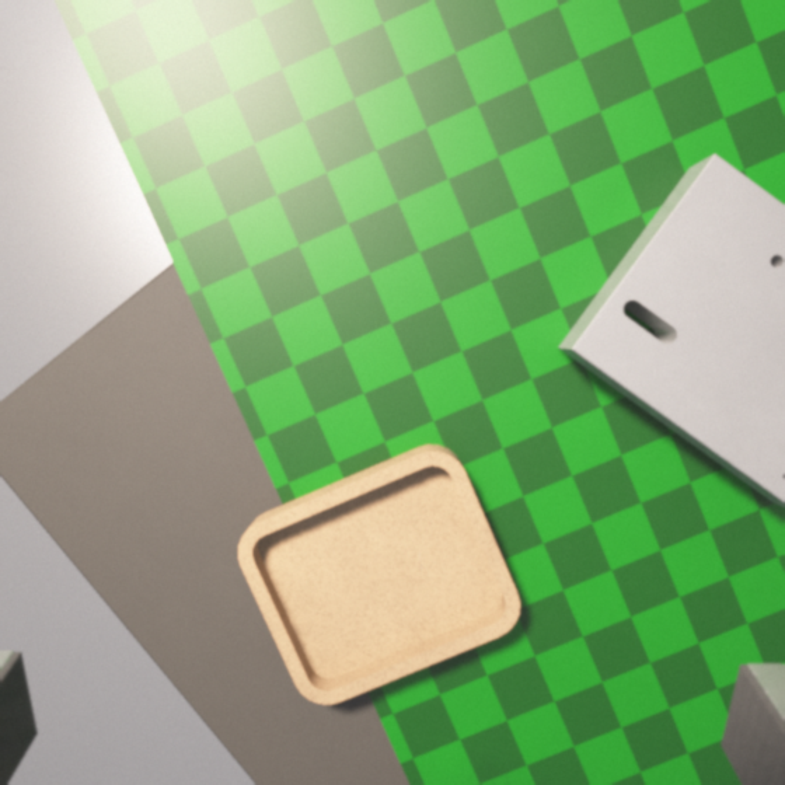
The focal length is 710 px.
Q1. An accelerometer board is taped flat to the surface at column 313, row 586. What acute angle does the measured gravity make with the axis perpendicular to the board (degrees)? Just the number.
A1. 0

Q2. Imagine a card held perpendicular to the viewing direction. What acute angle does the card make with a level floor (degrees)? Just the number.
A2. 5

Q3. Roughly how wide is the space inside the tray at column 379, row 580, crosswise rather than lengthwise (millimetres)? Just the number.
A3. 77

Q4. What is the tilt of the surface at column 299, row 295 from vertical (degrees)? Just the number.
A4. 90

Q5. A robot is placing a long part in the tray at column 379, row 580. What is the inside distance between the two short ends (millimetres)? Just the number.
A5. 95

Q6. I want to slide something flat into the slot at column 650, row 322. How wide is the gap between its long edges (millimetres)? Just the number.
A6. 8

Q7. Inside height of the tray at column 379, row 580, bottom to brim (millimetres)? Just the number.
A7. 12

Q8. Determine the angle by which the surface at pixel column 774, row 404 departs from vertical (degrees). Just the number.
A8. 90

